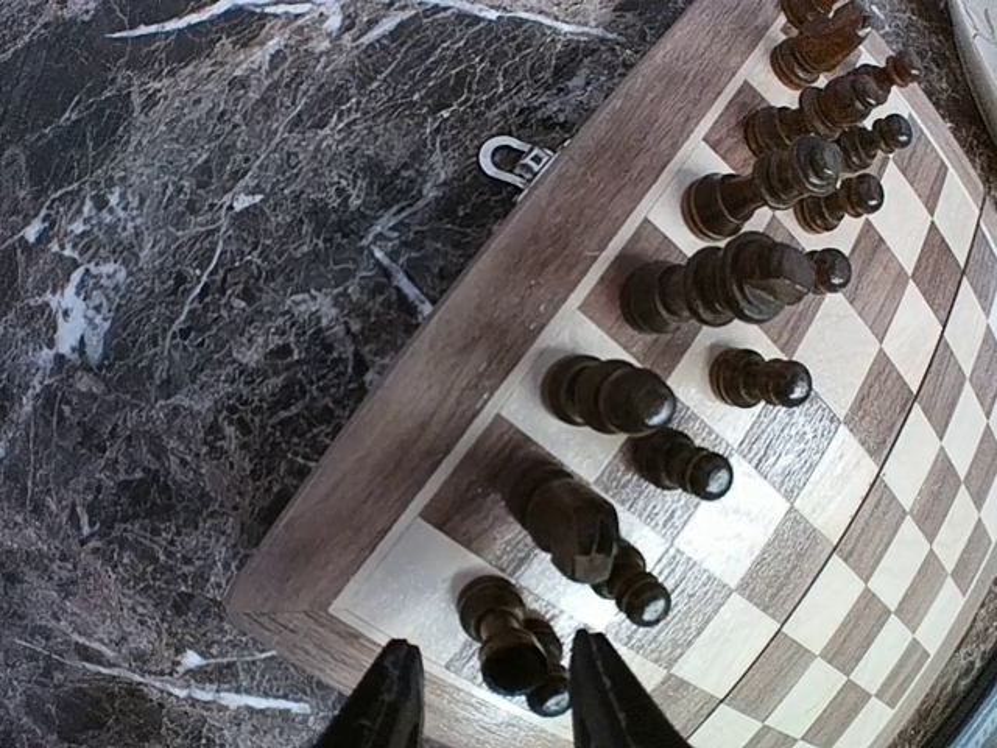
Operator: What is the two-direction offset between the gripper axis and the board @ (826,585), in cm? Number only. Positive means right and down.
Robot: [11.0, 3.5]
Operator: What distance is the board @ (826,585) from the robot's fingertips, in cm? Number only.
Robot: 12.3
